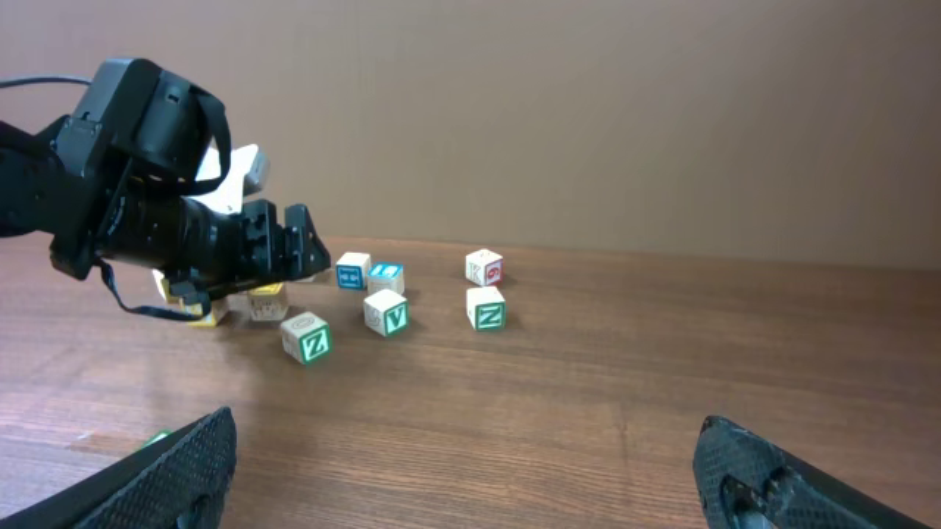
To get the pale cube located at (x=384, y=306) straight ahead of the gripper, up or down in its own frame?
It's down.
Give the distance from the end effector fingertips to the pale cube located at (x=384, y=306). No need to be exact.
That's about 36 centimeters.
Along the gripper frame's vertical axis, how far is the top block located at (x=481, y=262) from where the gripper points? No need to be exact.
The gripper should go 15 centimeters down.
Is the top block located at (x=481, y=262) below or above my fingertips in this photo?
In the photo, the top block located at (x=481, y=262) is above the fingertips.
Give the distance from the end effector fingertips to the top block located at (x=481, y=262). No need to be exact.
That's about 43 centimeters.
